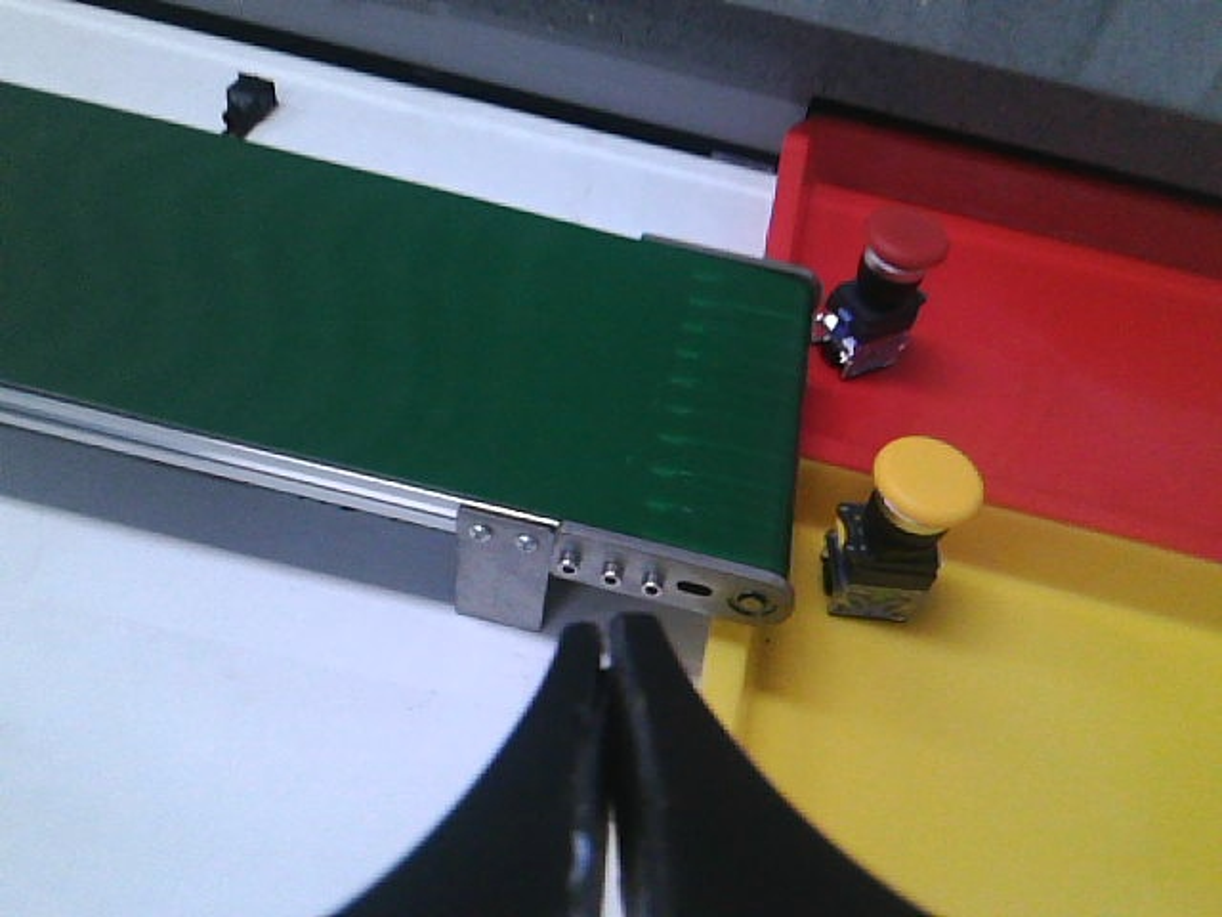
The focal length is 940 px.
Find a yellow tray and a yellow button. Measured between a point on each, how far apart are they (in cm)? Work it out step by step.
Yellow tray: at (993, 765), depth ≈ 34.2 cm
Yellow button: at (913, 516), depth ≈ 31.8 cm
Gap across the image ≈ 9.8 cm
Depth gap = 34.2 − 31.8 = 2.4 cm
Distance = √(gap across the image² + depth gap²) = √(9.8² + 2.4²) = 10.1 cm
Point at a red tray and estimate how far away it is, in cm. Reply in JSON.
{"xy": [1070, 363], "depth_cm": 48.6}
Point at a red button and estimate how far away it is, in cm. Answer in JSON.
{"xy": [888, 277], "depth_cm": 41.4}
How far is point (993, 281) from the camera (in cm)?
52.0
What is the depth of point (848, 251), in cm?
52.1
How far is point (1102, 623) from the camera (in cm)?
38.7
